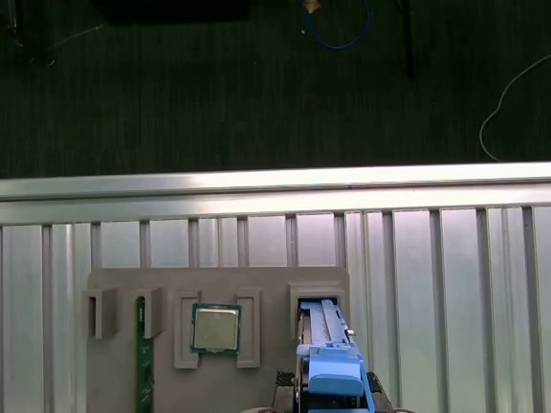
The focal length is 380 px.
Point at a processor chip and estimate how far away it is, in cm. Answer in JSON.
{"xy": [217, 329], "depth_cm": 28.4}
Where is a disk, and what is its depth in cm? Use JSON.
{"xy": [335, 383], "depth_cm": 12.5}
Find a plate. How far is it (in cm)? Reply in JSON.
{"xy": [258, 283], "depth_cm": 29.8}
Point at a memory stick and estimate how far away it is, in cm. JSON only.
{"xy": [144, 374], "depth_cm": 28.0}
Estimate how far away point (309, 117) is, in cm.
114.1
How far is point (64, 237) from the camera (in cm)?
30.3
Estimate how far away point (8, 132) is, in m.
1.107
